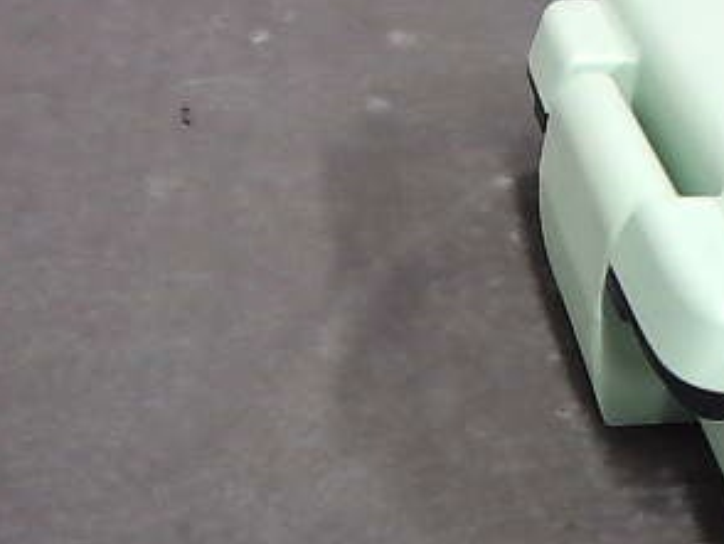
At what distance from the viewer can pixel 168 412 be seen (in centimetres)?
31.2

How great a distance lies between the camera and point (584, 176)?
0.293 m

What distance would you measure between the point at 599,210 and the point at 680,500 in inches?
3.12

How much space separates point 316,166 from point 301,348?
0.111 m

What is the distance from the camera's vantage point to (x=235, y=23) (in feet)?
1.771

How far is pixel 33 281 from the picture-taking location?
36.2 centimetres

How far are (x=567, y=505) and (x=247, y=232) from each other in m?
0.159

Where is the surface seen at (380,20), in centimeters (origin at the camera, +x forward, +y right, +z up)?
(54.8, 1.0, 12.0)

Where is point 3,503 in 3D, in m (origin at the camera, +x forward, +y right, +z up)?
(0.284, -0.087, -0.057)

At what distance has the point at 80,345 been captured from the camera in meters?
0.336

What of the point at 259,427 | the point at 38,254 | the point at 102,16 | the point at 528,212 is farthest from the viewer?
the point at 102,16

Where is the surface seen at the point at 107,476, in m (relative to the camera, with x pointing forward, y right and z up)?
(0.292, -0.064, -0.052)

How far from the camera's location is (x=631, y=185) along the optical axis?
27.1 cm

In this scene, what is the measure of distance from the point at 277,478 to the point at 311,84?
23.5cm

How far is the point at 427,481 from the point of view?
11.41 inches

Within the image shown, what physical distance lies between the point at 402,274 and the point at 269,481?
102mm

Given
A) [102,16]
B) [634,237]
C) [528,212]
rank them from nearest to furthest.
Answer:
[634,237], [528,212], [102,16]

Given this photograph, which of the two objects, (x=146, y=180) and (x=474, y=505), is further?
(x=146, y=180)

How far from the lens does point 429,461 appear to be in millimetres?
296

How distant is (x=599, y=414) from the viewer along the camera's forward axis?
31.0 cm

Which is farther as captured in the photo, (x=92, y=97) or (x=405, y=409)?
(x=92, y=97)

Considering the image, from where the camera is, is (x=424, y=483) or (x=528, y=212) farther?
(x=528, y=212)

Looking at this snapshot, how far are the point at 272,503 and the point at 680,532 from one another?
0.104 meters
